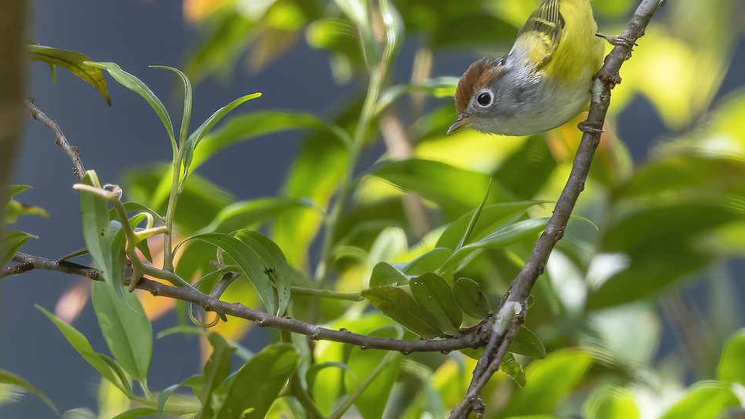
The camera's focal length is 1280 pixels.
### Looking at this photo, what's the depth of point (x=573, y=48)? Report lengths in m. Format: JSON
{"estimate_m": 0.567}

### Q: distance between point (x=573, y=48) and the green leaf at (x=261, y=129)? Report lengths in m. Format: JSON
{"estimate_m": 0.154}

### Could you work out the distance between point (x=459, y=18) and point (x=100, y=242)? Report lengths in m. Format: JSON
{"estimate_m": 0.282}

